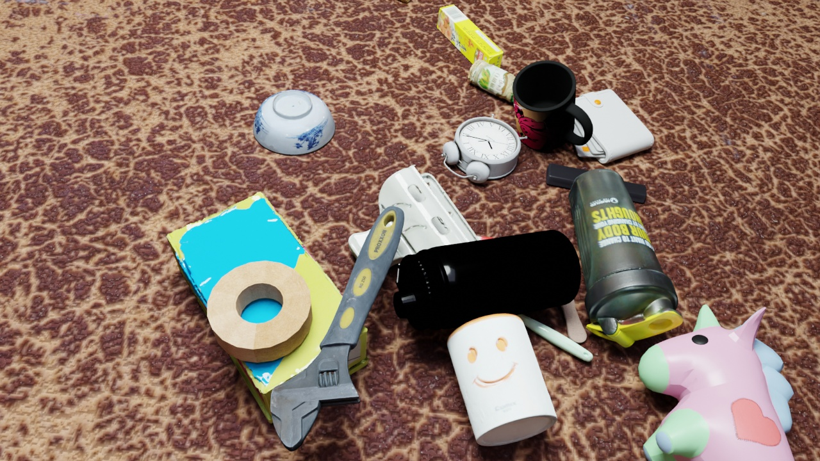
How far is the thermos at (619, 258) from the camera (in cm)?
69.1
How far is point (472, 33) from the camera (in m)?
0.95
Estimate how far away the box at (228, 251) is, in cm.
61.9
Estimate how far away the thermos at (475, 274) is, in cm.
62.1
